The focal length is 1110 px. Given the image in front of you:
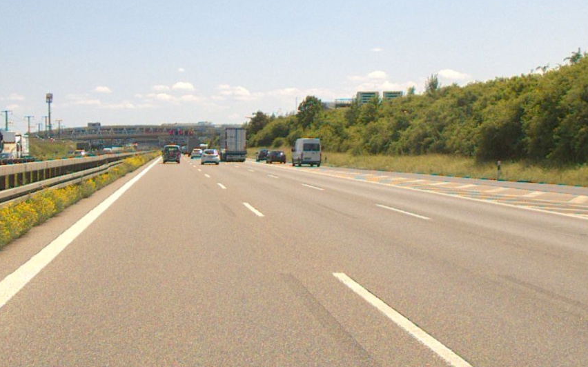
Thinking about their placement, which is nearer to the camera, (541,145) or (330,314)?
(330,314)

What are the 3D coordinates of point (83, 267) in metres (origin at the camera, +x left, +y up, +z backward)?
(2.62, -1.00, -13.79)

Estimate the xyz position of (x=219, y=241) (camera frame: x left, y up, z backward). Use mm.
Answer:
(1180, -885, -17702)

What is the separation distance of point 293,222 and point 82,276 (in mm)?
9989

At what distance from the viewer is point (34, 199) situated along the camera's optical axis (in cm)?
2173

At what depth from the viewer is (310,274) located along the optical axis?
1355 cm

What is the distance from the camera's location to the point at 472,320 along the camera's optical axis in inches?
396

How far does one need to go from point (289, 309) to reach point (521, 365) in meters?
2.97

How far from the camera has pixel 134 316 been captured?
9.78 m

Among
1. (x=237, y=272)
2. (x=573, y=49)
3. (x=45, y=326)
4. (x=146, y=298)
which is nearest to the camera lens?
(x=45, y=326)

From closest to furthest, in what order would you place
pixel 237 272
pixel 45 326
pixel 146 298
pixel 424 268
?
pixel 45 326
pixel 146 298
pixel 237 272
pixel 424 268

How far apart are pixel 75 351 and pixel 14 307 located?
89.4 inches

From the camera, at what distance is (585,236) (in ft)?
64.0

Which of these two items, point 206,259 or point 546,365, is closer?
point 546,365

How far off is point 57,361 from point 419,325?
333 centimetres

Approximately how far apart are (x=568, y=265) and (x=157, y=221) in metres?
10.0

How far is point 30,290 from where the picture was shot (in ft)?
37.8

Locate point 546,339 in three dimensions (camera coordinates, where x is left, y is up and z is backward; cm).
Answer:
(-199, -118, -910)

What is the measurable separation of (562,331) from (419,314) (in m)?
1.30

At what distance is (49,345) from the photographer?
8379 millimetres

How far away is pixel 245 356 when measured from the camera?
319 inches

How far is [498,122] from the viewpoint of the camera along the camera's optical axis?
247 ft

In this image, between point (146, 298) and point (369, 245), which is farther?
point (369, 245)
